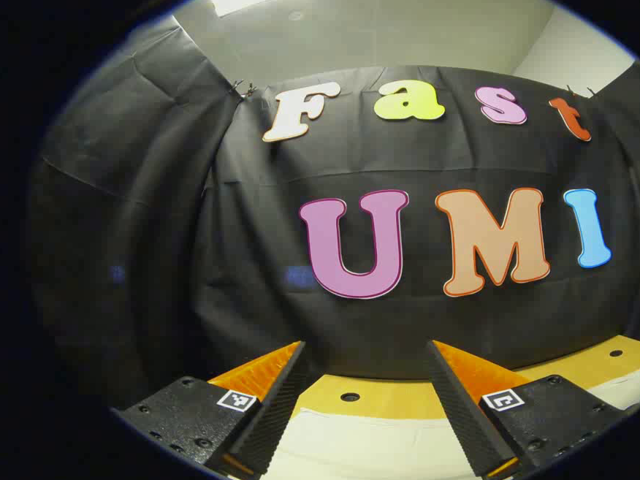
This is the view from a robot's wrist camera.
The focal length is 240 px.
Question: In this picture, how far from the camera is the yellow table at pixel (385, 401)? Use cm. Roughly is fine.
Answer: Approx. 45 centimeters

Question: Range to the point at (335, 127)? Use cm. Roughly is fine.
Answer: Approx. 66 centimeters

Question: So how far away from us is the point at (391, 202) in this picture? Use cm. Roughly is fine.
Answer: Approx. 56 centimeters

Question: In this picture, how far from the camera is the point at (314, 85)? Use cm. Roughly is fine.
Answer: Approx. 73 centimeters

